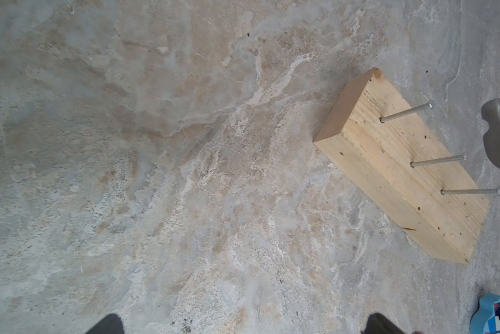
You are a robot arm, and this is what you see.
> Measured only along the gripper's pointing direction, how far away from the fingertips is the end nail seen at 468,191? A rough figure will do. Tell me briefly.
166 mm in the pointing direction.
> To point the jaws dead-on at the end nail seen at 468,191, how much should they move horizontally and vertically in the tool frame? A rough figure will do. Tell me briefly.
Shift 233 mm right and 42 mm down.
